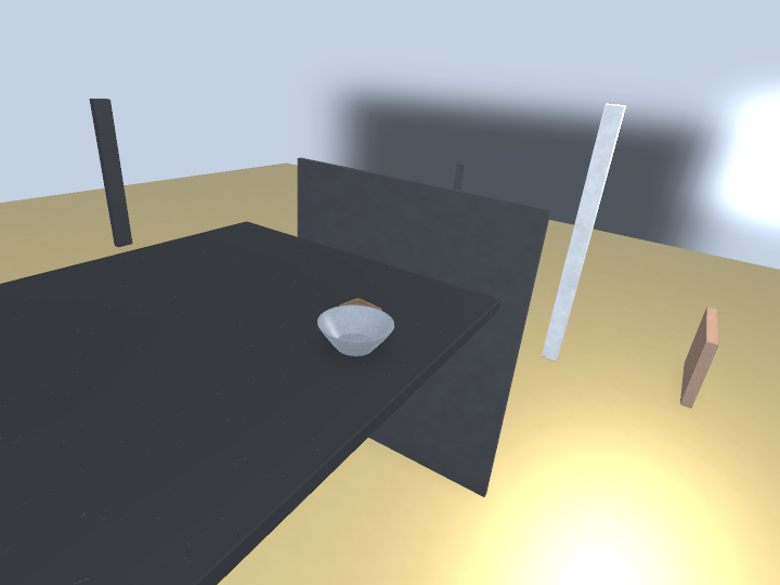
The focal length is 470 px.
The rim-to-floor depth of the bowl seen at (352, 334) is 0.043m.
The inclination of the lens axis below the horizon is 25°.
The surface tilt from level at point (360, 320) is 55°.
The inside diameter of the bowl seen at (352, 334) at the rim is 0.129m.
